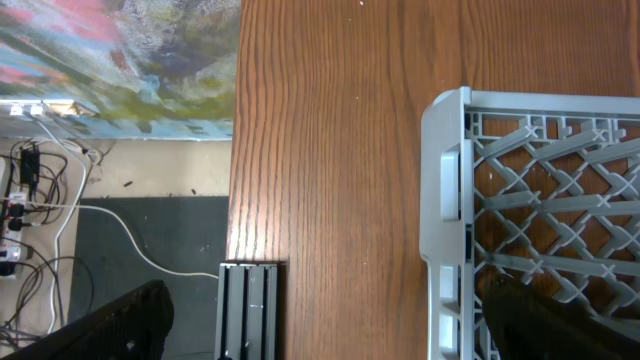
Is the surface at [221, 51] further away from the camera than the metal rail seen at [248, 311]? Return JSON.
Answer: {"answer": true}
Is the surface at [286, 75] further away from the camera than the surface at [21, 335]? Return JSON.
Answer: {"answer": false}
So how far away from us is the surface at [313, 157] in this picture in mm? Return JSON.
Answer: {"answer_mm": 361}
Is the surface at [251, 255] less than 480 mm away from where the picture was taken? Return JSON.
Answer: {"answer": true}
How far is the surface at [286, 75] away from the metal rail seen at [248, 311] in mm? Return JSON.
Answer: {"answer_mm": 261}
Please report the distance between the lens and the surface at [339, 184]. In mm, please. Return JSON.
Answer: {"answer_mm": 355}
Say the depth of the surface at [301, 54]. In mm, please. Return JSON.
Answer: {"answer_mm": 383}
